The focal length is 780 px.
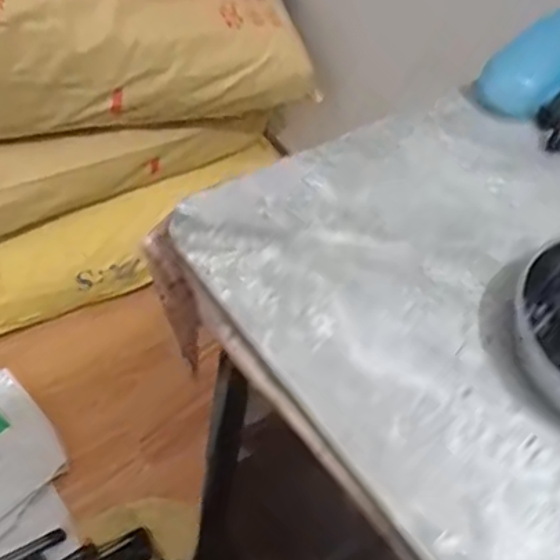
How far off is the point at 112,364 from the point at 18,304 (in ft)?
0.633

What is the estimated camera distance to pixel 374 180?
1.733 feet

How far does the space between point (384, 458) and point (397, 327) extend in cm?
8.5

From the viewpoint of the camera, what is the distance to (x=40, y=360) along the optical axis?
1.326 metres

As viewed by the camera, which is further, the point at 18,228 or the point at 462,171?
the point at 18,228

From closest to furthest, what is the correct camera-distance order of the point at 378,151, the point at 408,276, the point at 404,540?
1. the point at 404,540
2. the point at 408,276
3. the point at 378,151

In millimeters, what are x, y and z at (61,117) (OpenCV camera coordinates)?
(-320, -236, 1152)

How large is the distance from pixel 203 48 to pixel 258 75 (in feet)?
0.329

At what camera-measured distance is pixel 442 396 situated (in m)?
0.429

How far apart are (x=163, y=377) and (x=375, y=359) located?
940mm

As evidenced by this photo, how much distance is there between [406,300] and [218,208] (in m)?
0.128

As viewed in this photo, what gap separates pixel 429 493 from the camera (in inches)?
15.41

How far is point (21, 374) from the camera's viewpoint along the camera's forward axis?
1292 millimetres

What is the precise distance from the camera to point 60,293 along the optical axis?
51.05 inches

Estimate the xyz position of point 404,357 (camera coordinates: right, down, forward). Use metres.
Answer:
(0.069, 0.044, 0.443)

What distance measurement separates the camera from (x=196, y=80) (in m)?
1.217

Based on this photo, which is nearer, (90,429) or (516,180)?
(516,180)

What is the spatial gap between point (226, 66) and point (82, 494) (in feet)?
2.282

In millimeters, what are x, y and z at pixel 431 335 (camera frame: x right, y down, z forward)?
(85, 32, 454)

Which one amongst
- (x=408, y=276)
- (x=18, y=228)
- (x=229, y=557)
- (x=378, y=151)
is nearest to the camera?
(x=408, y=276)

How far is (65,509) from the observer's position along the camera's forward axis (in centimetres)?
113.0

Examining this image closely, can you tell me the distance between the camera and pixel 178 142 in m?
1.288

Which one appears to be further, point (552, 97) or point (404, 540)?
point (552, 97)
